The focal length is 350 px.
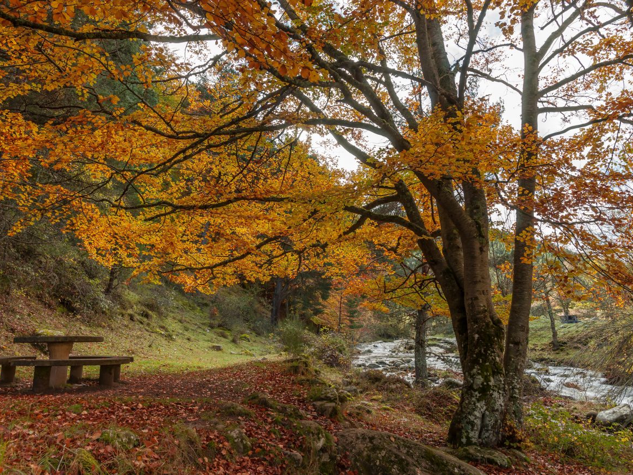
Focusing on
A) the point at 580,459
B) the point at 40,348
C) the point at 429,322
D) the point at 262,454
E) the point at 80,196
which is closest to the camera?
the point at 262,454

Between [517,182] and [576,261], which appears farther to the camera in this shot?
[517,182]

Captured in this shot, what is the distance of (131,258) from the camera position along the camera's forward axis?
415 inches

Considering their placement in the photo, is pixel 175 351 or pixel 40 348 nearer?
pixel 40 348

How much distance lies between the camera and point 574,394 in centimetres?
1211

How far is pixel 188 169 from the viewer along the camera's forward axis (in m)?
7.62

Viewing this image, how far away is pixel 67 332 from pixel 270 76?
10.1m

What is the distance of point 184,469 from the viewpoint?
314 cm

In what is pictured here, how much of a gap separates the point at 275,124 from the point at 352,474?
17.1 feet

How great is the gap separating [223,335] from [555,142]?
723 inches

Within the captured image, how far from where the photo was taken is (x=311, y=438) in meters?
4.41

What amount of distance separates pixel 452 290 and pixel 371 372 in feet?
20.4

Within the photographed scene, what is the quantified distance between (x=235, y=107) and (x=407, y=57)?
5.03 meters

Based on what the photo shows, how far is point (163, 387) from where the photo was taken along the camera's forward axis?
6933 mm

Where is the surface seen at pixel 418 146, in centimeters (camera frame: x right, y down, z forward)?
(138, -123, 480)

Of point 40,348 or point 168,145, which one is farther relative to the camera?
point 40,348

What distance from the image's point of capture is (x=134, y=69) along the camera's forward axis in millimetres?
4957

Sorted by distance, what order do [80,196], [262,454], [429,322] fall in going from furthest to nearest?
[429,322] > [80,196] > [262,454]

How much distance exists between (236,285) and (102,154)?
20.9 m

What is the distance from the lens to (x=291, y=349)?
436 inches

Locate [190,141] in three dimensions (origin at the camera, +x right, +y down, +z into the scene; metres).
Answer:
(-2.54, -1.93, 7.13)

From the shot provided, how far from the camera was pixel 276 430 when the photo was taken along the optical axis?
14.6ft

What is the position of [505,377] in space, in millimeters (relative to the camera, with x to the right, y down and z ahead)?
(3198, 2368, 5998)
